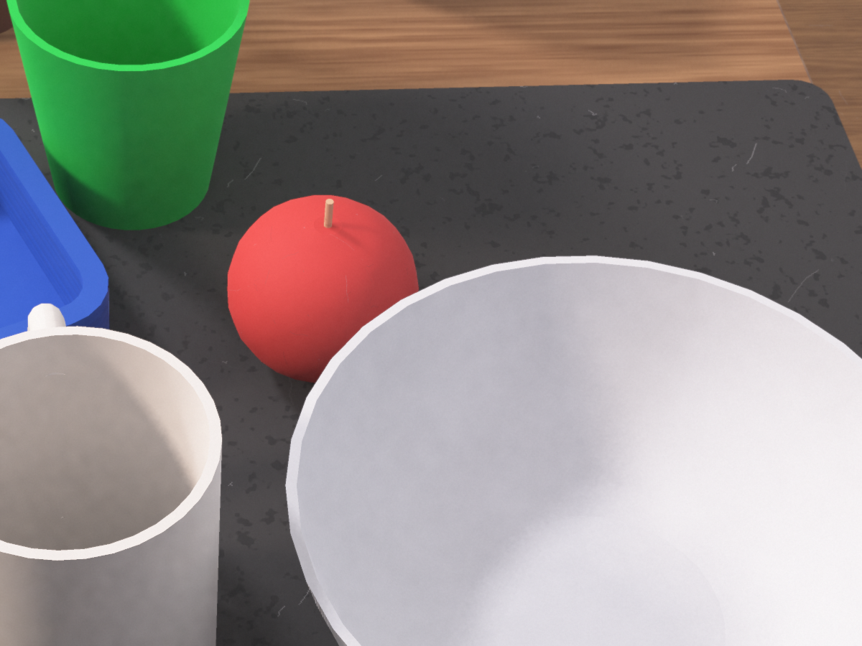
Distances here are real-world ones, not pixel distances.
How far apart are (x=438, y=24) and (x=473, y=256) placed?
13.1cm

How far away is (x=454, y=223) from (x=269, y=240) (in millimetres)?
108

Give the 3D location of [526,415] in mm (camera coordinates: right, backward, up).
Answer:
(30, -651, -29)

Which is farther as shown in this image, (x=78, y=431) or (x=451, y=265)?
(x=451, y=265)

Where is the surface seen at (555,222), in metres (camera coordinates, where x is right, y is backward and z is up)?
(0.045, -0.744, 0.036)

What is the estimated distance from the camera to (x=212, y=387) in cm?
67.4

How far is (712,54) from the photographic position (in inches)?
32.31

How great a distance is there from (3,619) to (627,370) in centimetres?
22.3

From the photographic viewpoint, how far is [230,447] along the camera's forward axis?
2.156ft

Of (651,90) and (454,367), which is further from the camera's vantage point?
(651,90)

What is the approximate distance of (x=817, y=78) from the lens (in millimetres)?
2230

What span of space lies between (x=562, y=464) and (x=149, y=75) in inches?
7.07

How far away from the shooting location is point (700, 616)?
2.043 feet

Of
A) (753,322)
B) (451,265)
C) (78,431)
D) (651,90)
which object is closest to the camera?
(78,431)

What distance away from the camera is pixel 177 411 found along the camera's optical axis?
55.9cm

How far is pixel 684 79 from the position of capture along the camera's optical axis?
2.651 feet

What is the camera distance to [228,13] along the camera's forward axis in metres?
0.702
